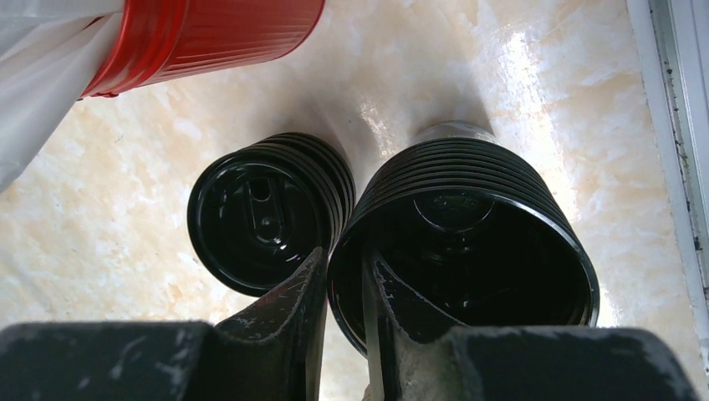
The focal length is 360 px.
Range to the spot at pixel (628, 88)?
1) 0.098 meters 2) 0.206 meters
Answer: 2)
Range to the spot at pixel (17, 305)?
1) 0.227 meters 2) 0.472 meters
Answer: 2)
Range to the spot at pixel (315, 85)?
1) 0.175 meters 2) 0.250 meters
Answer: 2)
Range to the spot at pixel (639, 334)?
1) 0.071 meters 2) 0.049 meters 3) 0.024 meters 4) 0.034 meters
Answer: 4)
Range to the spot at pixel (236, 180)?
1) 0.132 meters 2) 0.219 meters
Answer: 2)
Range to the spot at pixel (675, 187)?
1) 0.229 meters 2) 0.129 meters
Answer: 1)
